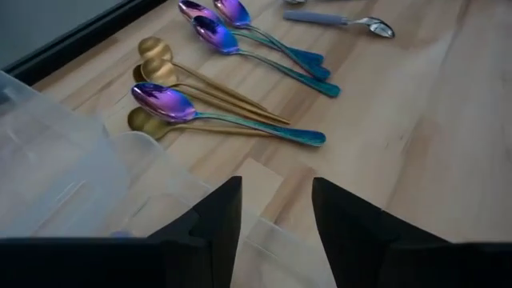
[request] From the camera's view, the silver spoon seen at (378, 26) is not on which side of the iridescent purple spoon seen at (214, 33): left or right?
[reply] left
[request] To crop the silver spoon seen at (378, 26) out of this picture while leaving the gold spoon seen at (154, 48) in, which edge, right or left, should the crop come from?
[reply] right
